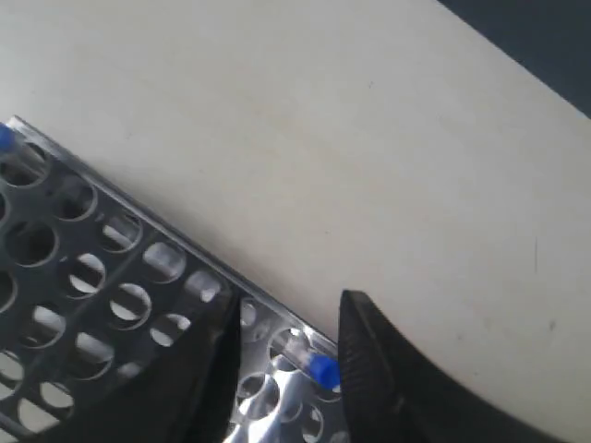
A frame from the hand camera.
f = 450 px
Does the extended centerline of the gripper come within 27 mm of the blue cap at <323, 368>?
no
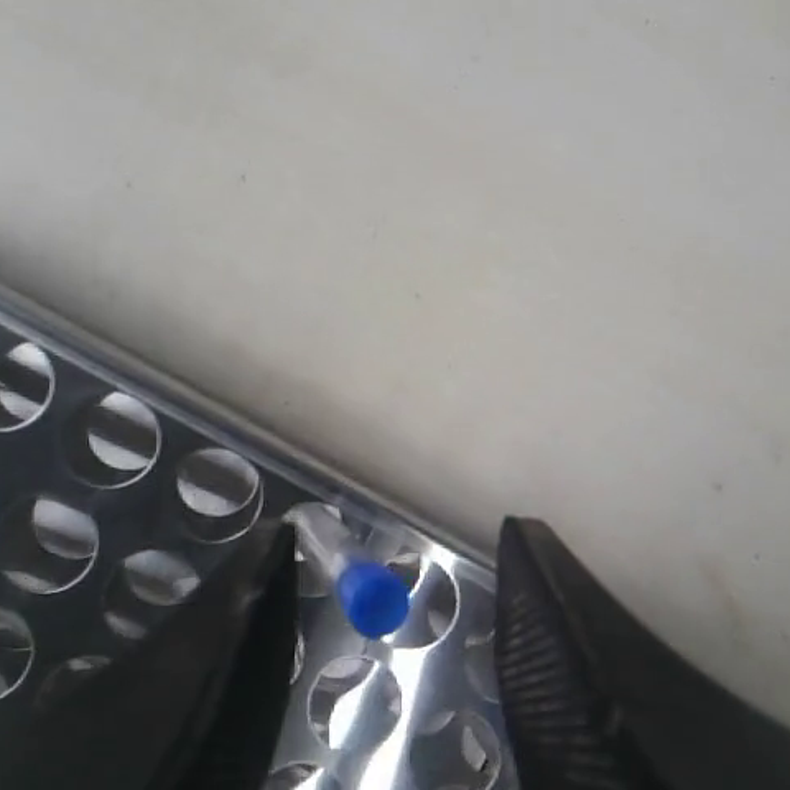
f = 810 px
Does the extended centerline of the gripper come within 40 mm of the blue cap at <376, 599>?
yes
